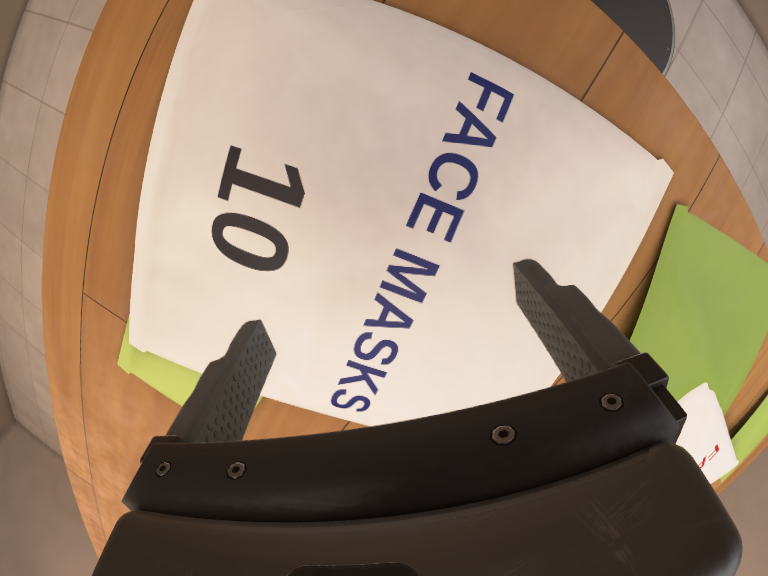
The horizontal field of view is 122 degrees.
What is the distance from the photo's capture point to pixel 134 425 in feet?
1.070

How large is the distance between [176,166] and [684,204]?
1.260ft

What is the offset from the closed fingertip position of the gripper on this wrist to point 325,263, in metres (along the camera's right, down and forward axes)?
(-0.038, -0.025, 0.070)

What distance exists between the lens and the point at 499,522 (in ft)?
0.131

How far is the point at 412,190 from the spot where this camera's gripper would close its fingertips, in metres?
0.083

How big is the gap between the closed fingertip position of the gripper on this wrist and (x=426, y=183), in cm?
8.7

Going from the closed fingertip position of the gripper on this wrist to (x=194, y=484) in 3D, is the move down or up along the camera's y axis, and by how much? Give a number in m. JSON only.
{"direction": "down", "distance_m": 0.029}

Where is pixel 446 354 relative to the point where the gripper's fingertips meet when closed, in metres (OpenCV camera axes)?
(0.043, 0.037, 0.096)

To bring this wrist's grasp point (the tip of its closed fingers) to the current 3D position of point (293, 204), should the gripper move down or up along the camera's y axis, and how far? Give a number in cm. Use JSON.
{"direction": "up", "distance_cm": 6.0}

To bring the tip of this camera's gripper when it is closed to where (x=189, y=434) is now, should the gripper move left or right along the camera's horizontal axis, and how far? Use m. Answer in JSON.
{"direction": "left", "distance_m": 0.060}

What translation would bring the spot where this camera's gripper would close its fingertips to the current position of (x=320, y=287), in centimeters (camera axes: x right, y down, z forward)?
(-4.3, -1.0, 7.8)

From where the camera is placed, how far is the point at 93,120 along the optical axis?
191 millimetres

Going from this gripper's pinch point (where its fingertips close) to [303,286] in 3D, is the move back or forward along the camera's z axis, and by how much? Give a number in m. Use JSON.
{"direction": "forward", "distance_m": 0.078}

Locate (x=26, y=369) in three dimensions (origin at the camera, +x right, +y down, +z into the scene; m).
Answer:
(-2.010, 0.458, 1.266)

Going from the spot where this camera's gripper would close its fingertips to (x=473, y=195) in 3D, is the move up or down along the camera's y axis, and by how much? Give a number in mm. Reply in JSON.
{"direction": "up", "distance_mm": 65}

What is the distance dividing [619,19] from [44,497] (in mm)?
3443

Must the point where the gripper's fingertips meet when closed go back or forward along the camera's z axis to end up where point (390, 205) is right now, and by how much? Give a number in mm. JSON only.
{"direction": "forward", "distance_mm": 52}

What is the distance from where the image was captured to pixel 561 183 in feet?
0.669

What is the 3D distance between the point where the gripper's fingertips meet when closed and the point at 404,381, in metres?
0.121

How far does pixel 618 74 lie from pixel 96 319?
1.569 feet
